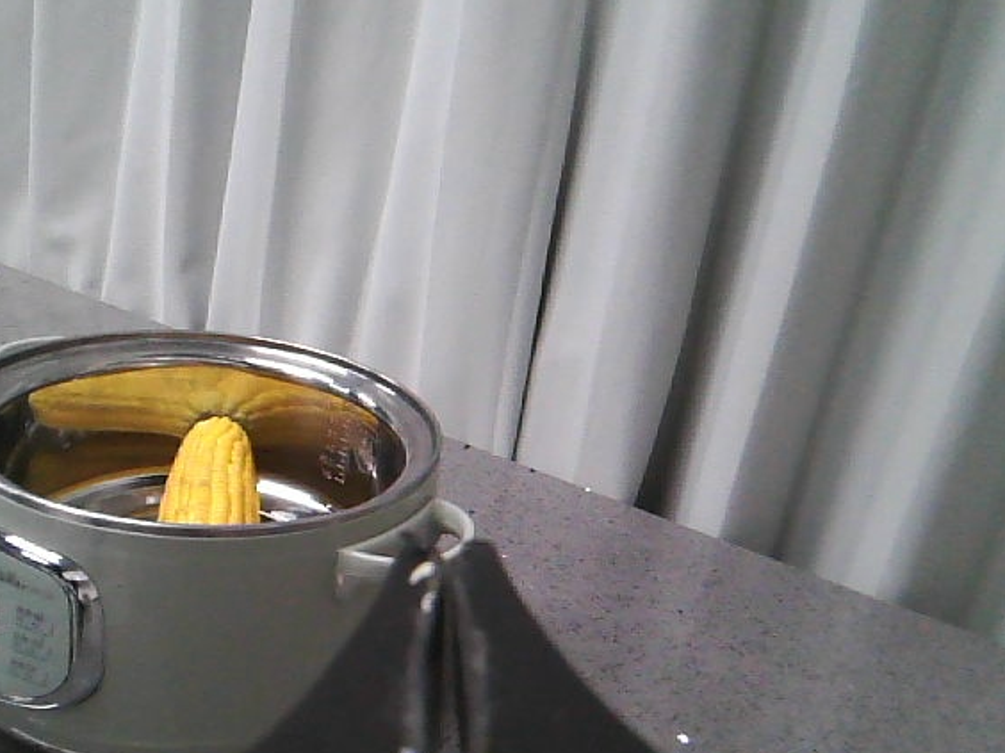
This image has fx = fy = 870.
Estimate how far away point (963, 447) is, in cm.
62.6
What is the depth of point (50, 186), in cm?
101.2
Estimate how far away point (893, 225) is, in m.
0.647
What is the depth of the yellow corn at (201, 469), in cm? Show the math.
True size ≈ 4.4 cm
Endpoints: (170, 469), (255, 469)
Apparent size = 255 − 170 = 85 px
Depth = focal length × true size / apparent size = 870 × 4.4 / 85 = 45.0 cm
